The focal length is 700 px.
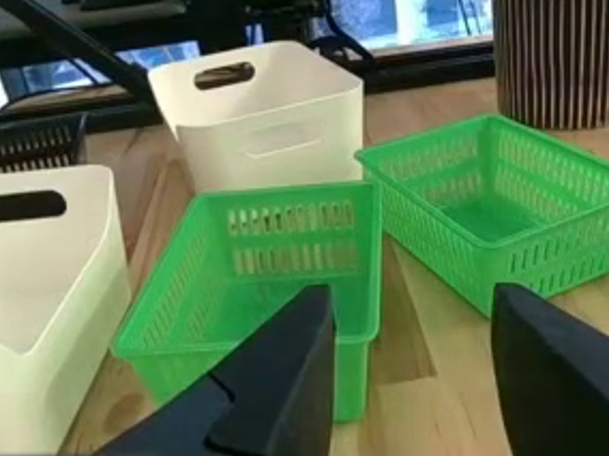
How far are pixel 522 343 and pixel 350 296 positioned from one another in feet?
1.038

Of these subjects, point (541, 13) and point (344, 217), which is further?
point (541, 13)

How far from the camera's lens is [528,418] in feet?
0.288

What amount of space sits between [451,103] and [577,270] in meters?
0.326

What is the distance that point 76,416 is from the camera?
352mm

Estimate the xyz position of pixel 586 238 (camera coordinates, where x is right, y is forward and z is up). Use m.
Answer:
(0.153, 0.368, -0.006)

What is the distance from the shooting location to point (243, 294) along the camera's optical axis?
423 millimetres

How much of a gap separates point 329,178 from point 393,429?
241 millimetres

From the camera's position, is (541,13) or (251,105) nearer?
(541,13)

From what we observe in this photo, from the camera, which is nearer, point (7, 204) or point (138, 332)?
point (138, 332)

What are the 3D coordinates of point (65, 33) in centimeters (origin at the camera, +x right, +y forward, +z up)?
(-23.0, 68.1, 18.9)

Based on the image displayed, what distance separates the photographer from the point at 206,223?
1.328 feet

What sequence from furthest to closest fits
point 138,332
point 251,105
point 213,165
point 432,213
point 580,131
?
1. point 251,105
2. point 580,131
3. point 213,165
4. point 432,213
5. point 138,332

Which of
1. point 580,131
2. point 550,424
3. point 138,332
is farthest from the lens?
point 580,131

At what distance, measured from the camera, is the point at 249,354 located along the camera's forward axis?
80mm

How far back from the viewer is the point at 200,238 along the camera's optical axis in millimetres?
395

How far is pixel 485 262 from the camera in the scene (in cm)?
35.1

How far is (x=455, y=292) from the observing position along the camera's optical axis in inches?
15.60

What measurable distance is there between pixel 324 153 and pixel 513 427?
1.372 ft

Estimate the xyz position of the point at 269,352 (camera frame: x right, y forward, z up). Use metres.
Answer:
(-0.004, 0.080, -0.014)

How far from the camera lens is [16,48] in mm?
856

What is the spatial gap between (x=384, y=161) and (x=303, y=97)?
0.193m

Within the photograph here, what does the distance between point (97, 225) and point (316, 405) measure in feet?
1.212
